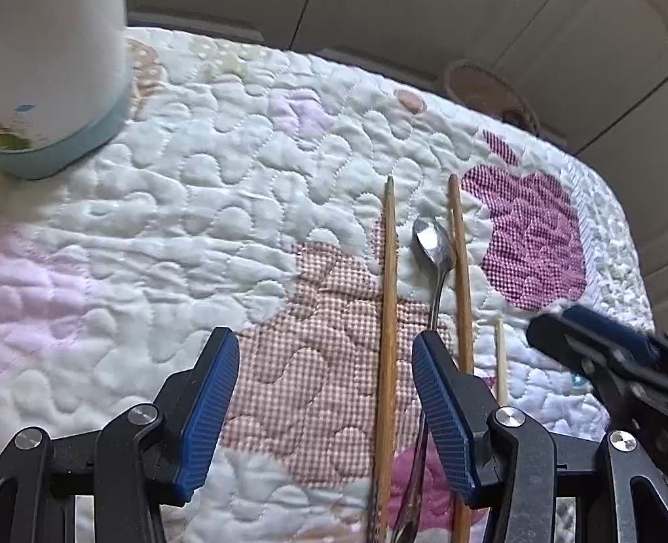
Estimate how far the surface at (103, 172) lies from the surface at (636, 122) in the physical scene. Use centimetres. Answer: roughly 124.3 centimetres
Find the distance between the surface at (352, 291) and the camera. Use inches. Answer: I'd estimate 8.1 inches.
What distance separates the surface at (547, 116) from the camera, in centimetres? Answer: That's 95.6 centimetres.
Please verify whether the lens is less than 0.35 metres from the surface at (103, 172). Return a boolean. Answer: true
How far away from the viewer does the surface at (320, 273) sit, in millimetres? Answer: Somewhere near 202 millimetres.
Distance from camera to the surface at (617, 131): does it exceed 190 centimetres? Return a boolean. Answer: false
